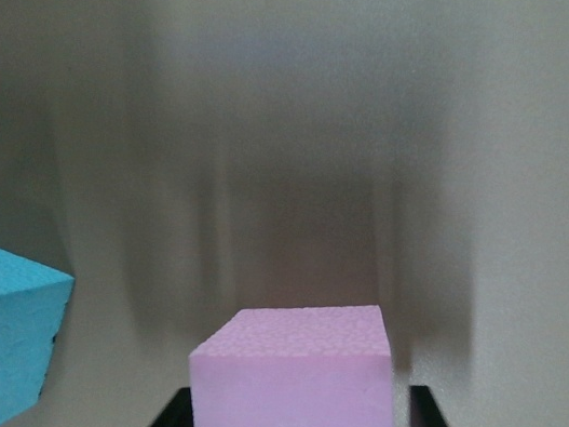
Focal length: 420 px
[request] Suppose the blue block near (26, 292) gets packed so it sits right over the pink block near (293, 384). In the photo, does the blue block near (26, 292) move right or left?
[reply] right
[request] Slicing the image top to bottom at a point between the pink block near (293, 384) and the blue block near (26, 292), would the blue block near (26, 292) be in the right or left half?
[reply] left
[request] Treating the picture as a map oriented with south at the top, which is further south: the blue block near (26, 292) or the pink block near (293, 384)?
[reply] the blue block
